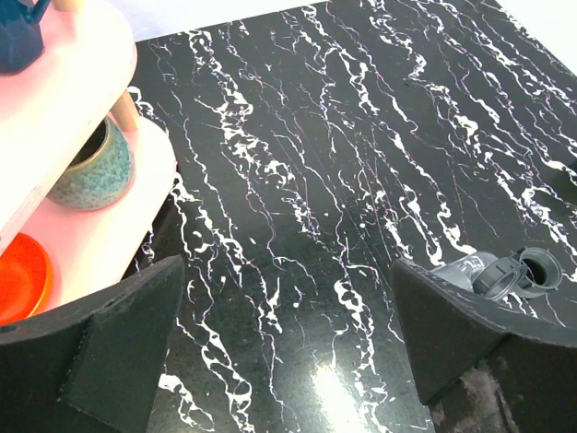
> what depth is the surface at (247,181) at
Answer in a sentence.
The range from the camera to the surface at (247,181) is 48.6 cm.
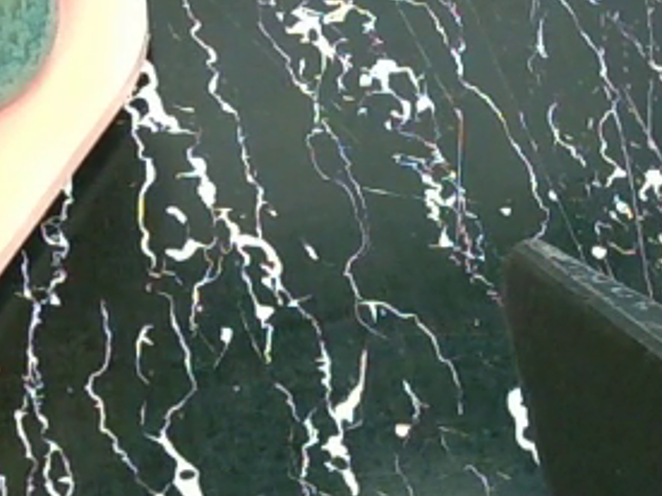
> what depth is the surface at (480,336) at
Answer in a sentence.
The range from the camera to the surface at (480,336) is 45.3 cm.
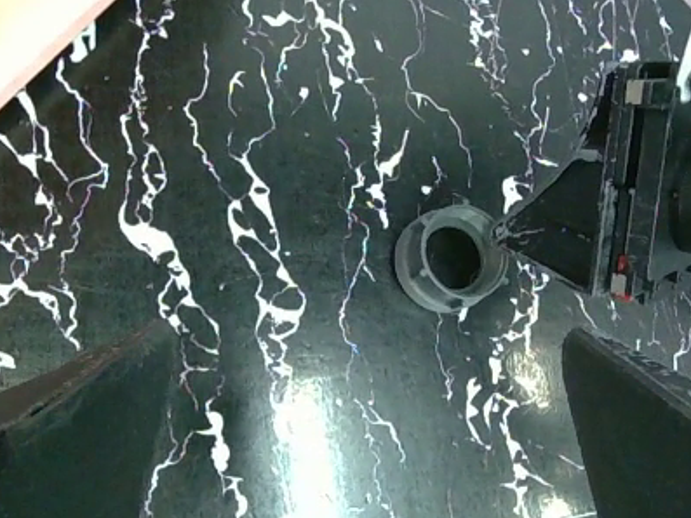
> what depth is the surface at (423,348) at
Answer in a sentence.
The range from the camera to the surface at (423,348) is 37.4 cm.
